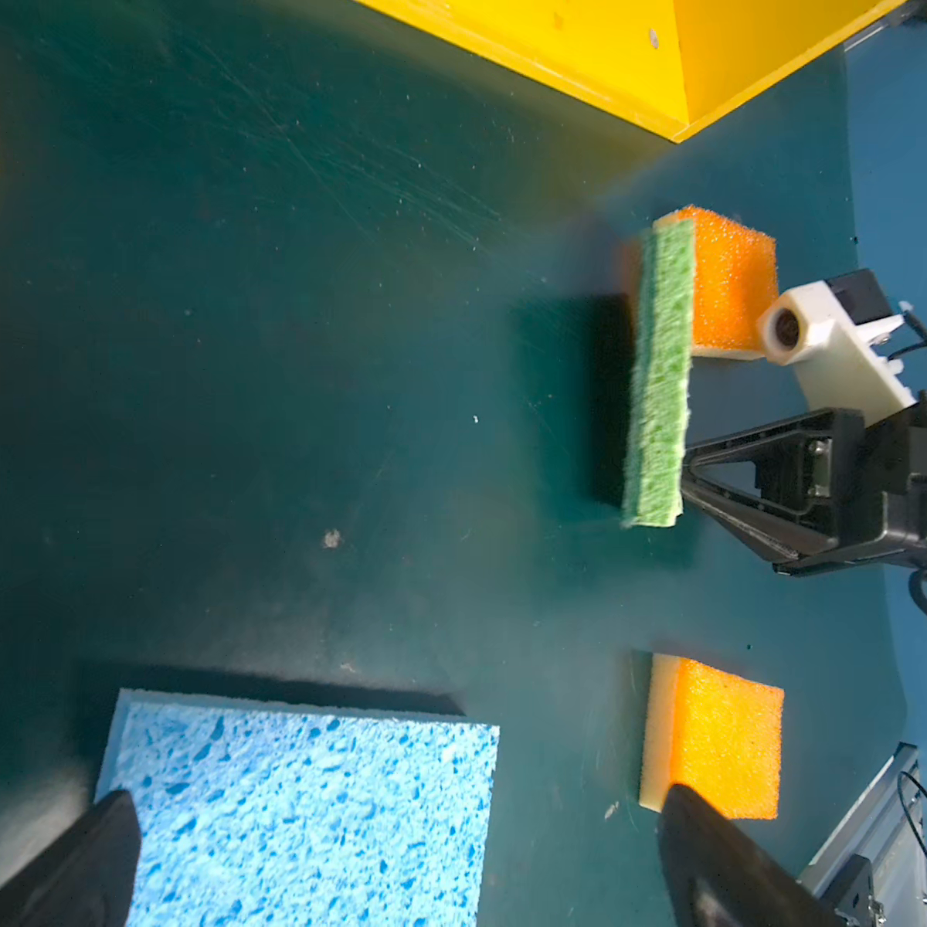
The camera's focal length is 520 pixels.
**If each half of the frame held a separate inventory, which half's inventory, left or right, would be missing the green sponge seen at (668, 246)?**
left

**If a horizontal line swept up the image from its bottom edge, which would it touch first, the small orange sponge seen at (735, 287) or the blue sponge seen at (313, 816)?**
the blue sponge

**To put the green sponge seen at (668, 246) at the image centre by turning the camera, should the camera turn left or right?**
right

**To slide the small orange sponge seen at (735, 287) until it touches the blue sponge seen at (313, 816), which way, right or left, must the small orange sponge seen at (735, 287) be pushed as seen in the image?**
left

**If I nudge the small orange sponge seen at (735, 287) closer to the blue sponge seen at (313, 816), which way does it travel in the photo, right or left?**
left

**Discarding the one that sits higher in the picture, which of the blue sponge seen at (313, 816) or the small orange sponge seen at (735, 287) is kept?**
the blue sponge

